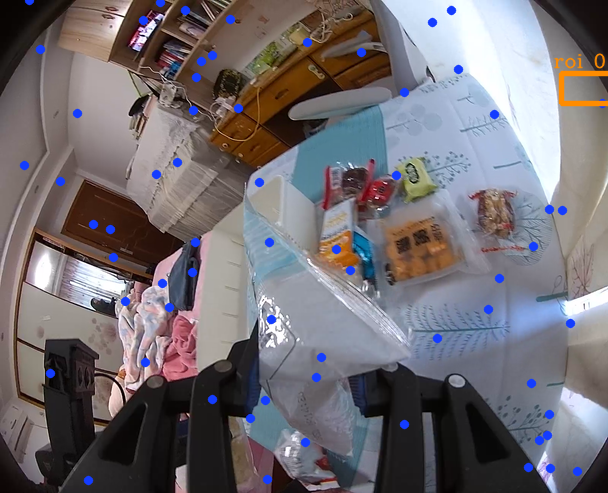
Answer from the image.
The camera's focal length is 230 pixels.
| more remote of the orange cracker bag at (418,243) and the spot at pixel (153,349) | the spot at pixel (153,349) |
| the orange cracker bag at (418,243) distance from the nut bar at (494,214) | 0.094 m |
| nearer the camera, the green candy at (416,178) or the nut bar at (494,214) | the nut bar |
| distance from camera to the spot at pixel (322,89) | 0.920 m |
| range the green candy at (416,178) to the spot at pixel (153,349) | 1.367 m |
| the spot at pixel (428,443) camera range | 0.169 m |
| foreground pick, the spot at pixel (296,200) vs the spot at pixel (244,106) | the spot at pixel (296,200) |
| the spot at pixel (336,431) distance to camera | 0.099 m |
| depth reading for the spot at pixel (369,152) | 0.366 m |
